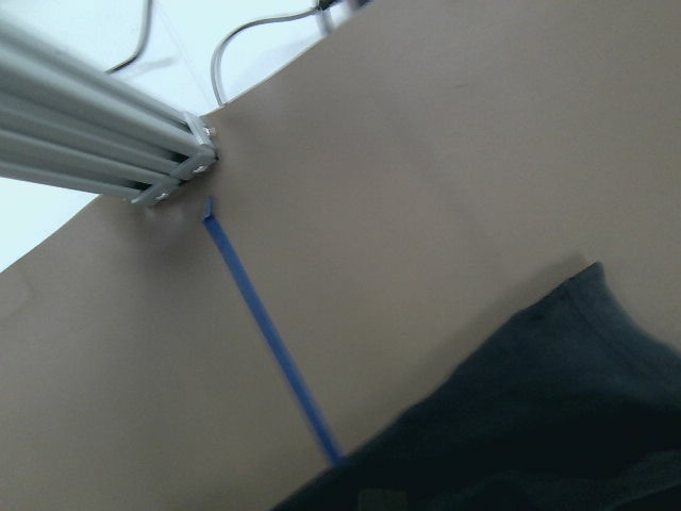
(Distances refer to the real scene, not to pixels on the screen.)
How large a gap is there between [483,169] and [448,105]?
1.79 inches

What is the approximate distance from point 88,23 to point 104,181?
0.975 ft

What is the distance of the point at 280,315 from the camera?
1.075 feet

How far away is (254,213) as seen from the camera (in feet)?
1.094

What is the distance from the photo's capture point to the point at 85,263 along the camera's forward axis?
14.37 inches

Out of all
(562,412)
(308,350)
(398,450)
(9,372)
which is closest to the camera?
(562,412)

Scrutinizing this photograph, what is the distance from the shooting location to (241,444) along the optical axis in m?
0.331

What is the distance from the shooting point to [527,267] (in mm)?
289

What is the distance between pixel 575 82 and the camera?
287 mm

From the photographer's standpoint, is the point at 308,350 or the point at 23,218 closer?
the point at 308,350

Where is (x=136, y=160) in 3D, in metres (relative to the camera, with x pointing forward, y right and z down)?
(0.285, -0.119, -0.054)

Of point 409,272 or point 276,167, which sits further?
point 276,167

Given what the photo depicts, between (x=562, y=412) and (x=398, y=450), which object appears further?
(x=398, y=450)

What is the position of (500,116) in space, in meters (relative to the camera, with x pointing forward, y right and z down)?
(0.297, 0.096, -0.083)

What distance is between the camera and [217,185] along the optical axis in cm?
33.9

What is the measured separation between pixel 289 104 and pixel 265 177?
0.166 ft

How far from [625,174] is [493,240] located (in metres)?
0.081

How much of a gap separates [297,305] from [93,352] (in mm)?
164

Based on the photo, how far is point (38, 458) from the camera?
1.226 feet

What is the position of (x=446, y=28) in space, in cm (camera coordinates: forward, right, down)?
(30.6, 6.5, -14.0)

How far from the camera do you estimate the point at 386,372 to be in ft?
1.009

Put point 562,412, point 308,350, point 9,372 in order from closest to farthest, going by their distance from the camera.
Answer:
1. point 562,412
2. point 308,350
3. point 9,372

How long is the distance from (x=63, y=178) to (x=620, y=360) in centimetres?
31.8
